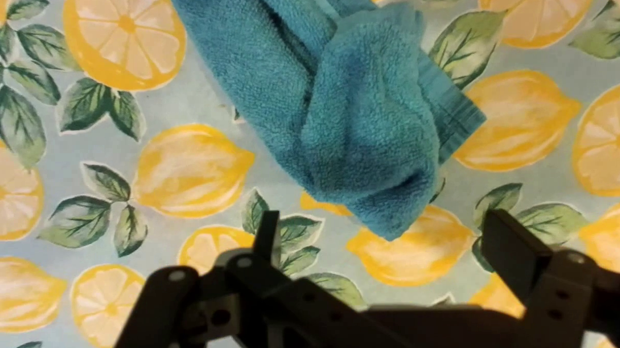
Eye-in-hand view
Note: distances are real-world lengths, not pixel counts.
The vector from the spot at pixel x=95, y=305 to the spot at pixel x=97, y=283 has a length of 0.020 m.
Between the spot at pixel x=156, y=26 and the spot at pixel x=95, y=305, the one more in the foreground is the spot at pixel x=156, y=26.
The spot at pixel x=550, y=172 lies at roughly 0.256 m from the camera.
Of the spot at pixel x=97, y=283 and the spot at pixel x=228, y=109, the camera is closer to the spot at pixel x=228, y=109.
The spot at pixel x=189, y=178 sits 0.267 m from the camera.
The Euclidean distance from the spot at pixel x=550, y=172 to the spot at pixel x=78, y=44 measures 0.324 m.
